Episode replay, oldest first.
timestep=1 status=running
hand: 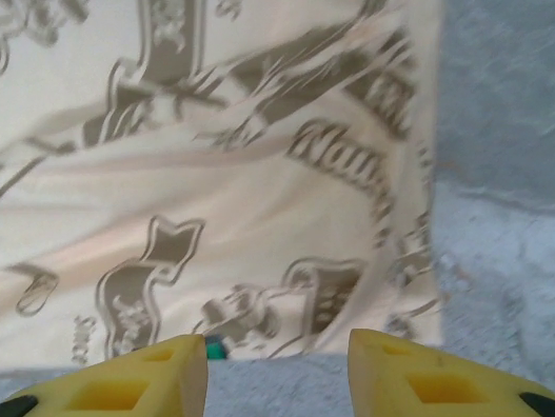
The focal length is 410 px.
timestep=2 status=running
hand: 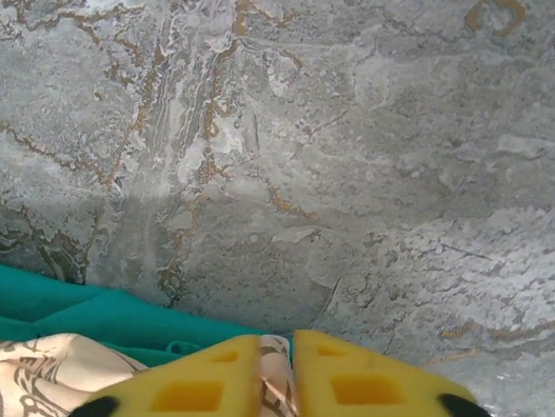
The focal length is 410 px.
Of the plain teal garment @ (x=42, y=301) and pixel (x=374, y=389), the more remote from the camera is the plain teal garment @ (x=42, y=301).
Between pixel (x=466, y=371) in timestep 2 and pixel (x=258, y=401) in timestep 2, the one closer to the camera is pixel (x=258, y=401) in timestep 2.
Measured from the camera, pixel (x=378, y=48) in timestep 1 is 5.1 inches away.
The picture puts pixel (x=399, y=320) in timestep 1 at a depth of 5.7 inches.
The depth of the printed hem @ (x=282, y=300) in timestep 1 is 5.6 inches.
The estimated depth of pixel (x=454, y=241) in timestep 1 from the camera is 5.8 inches.
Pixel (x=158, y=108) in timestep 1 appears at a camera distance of 5.4 inches.
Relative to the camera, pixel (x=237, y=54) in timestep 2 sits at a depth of 5.3 inches.
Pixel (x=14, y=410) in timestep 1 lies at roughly 2.4 inches from the camera.
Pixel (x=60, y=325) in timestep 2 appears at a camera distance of 5.6 inches.
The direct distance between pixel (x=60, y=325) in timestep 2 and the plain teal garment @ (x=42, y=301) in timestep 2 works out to 0.8 inches.
